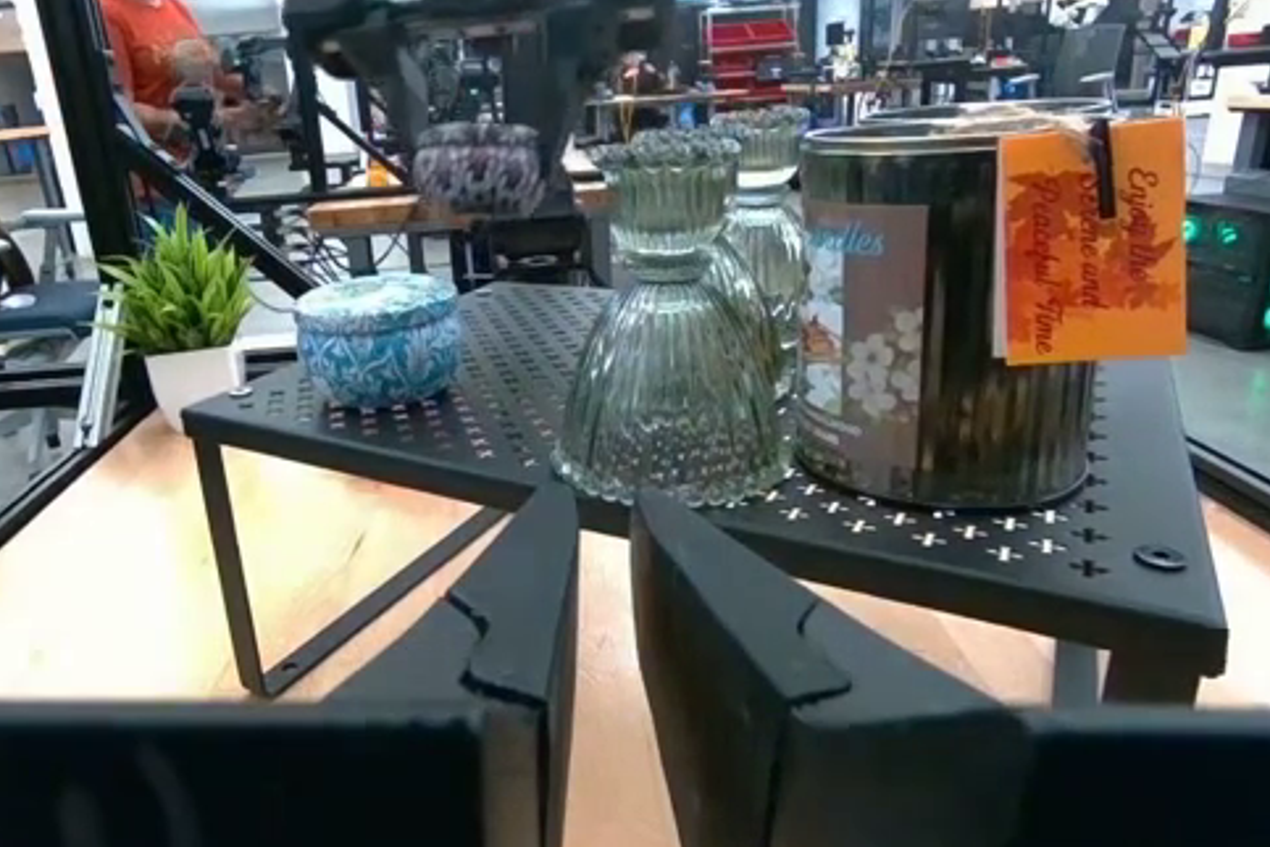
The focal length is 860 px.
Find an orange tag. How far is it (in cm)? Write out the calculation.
Pixel: (1092, 272)
Edges: (1089, 156), (1089, 359)
Span in the image = 359 - 156 = 203 px
Real span ≈ 4.3 cm
Distance = focal length × real span / span in the image = 860 × 4.3 / 203 = 18.2 cm
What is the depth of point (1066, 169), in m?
0.178
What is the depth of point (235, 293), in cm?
66.4
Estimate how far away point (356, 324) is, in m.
0.295
